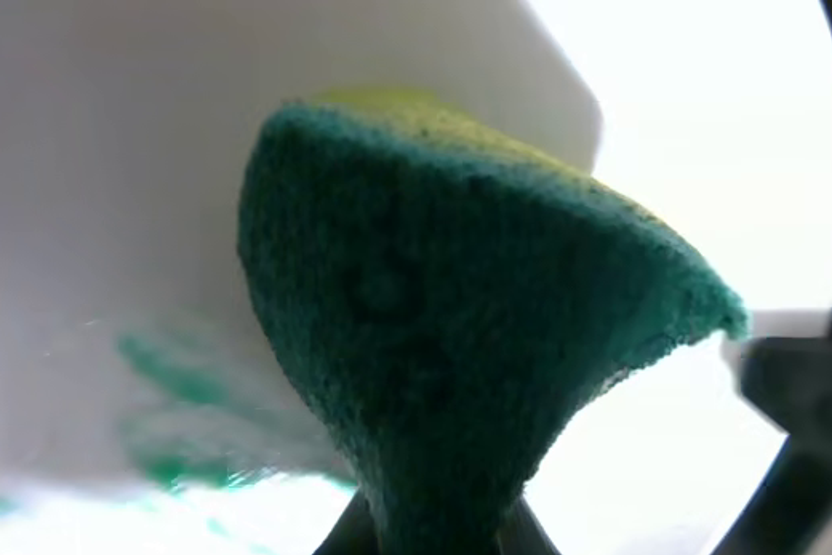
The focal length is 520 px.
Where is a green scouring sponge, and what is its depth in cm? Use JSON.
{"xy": [471, 287], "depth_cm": 6.3}
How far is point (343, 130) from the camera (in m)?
0.067
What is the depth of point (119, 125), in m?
0.068
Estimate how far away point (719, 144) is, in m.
0.103
